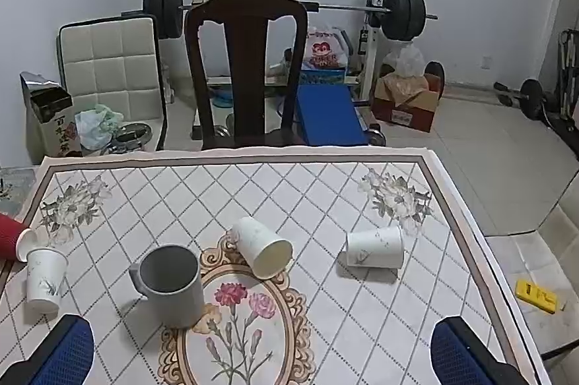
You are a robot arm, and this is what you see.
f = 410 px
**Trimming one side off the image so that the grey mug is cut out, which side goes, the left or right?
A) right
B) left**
B

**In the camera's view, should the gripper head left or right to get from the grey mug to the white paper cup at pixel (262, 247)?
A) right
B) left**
A

